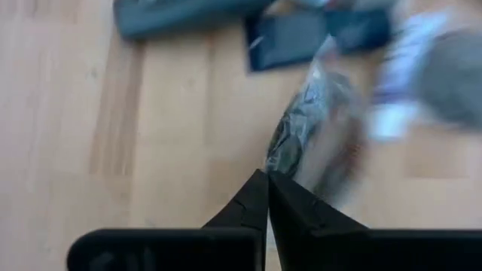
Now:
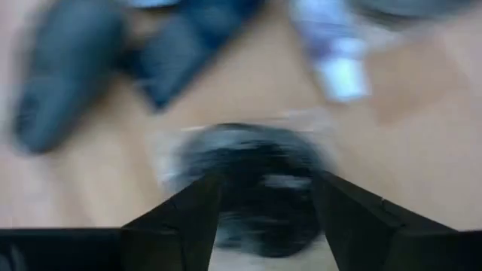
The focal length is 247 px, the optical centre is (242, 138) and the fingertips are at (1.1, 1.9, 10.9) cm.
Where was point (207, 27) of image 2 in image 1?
[339, 37]
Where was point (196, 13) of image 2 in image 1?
[334, 23]
